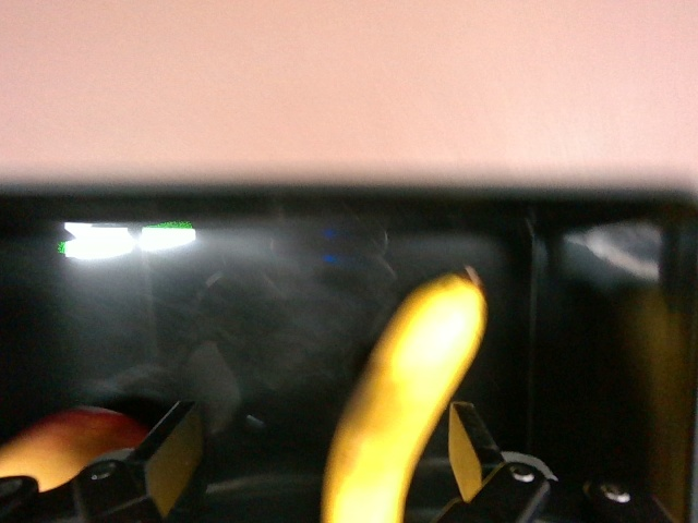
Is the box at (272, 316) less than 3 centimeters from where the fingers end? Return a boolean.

false

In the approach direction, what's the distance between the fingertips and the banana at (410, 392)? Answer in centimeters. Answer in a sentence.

Looking down the gripper's axis, the fingertips are behind the banana at (410, 392) by 2.6 centimeters.

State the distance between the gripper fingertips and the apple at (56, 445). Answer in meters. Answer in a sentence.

The gap between the jaw tips and the apple at (56, 445) is about 0.112 meters.

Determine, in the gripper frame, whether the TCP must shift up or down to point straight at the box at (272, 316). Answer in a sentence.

For pointing at the box at (272, 316), the required vertical shift in gripper coordinates is up.

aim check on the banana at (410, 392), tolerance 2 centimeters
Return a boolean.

false

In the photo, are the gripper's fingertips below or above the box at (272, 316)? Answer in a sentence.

In the photo, the gripper's fingertips are below the box at (272, 316).

